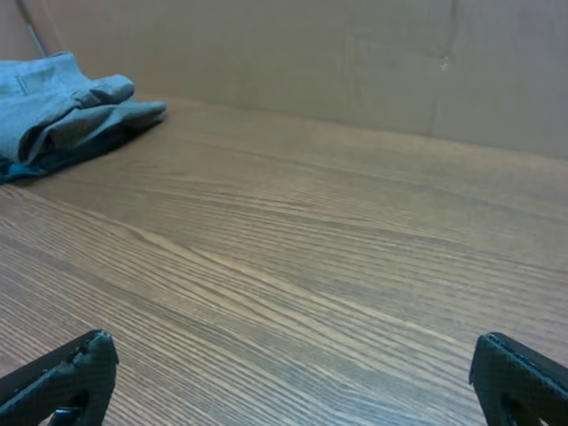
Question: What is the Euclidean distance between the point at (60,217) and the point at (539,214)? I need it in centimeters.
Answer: 54.4

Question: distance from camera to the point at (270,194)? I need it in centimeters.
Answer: 47.3

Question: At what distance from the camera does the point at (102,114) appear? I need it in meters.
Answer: 0.547

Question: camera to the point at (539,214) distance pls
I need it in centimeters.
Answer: 41.7

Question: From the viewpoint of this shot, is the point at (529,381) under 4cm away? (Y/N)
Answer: N

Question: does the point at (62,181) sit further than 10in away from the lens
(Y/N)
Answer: Y

